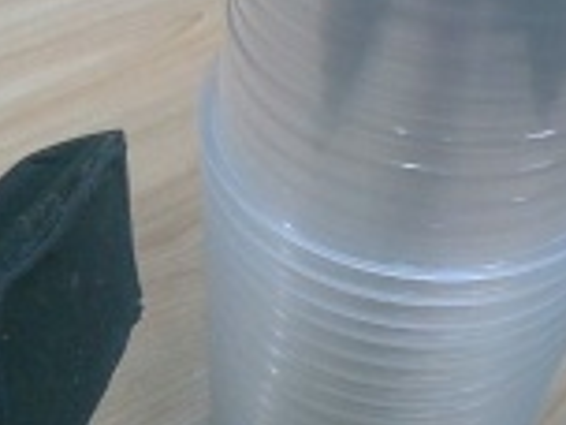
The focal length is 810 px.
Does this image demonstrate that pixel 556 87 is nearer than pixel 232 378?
Yes

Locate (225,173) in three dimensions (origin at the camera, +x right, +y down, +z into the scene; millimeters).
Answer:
(-9, -6, 127)

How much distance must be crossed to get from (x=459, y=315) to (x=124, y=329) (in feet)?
0.159

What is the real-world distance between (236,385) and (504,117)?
78mm

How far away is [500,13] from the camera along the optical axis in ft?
0.308

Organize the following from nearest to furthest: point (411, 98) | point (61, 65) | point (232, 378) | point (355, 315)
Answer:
point (411, 98)
point (355, 315)
point (232, 378)
point (61, 65)

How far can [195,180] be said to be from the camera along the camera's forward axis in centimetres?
25.0

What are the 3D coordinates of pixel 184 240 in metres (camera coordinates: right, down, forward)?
(-0.027, 0.008, 0.233)

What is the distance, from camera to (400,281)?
11.6 cm

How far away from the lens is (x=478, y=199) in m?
0.107

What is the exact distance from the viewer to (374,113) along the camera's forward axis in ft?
0.338

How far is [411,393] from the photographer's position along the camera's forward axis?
0.131 meters

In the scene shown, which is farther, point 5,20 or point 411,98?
point 5,20

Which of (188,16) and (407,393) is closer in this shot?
(407,393)

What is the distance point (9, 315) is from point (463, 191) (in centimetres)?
6.0

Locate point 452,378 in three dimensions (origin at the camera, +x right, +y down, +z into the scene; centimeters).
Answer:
(2.7, 2.6, 12.9)

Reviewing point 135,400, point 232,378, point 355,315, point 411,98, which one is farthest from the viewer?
point 135,400

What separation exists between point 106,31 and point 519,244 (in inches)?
9.05

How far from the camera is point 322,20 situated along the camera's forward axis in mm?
98

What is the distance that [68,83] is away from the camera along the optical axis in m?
0.283

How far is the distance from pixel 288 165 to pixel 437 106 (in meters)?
0.024

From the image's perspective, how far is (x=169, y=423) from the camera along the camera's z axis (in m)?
0.192

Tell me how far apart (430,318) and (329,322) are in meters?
0.015
